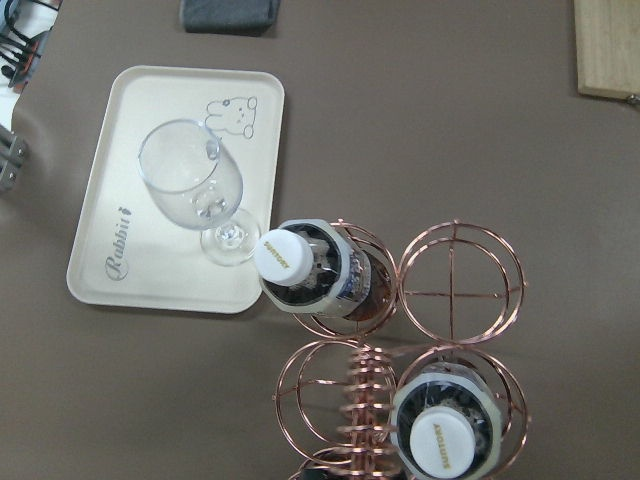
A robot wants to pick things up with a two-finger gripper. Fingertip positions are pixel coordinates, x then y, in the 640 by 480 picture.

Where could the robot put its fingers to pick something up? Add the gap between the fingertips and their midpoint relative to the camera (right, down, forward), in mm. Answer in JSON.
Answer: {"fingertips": [[150, 206], [232, 150]], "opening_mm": 90, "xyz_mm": [-117, -59, 426]}

